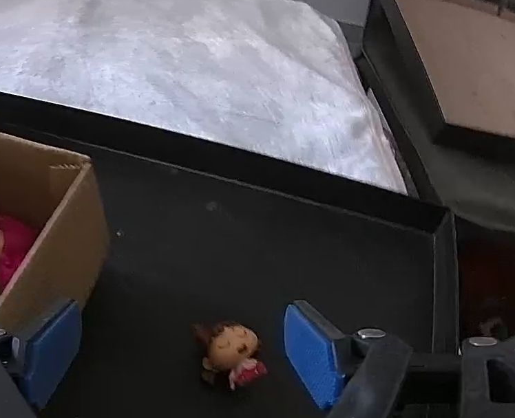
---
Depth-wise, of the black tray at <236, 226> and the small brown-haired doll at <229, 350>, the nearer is the small brown-haired doll.
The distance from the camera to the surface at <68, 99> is 48.7 cm.
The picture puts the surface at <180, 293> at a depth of 33.8 cm.
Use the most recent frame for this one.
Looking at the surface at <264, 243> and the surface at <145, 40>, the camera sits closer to the surface at <264, 243>.
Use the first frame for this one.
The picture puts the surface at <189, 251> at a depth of 36.4 cm.
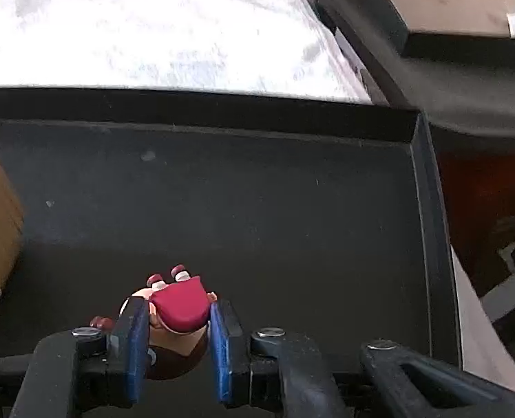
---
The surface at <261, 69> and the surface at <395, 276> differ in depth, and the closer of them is the surface at <395, 276>.
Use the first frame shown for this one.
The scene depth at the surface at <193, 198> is 39.8 cm.
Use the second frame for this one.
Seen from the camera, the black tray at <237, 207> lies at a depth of 31.9 cm.
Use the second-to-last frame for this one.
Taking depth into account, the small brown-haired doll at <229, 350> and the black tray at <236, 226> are 12.1 cm apart.
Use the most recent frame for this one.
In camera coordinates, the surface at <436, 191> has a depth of 28.9 cm.
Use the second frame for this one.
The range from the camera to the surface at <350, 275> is 28.8 cm.
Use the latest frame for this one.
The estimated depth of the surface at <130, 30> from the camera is 50.4 cm.
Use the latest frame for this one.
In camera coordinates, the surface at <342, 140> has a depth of 35.8 cm.
